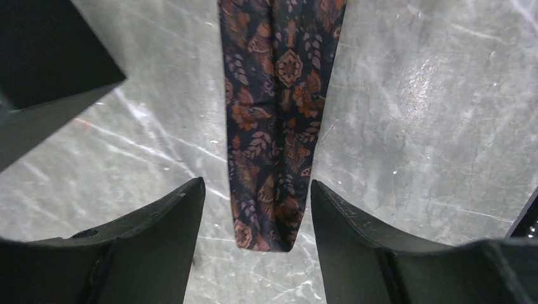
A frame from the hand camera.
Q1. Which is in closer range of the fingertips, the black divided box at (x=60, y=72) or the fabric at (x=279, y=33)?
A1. The fabric

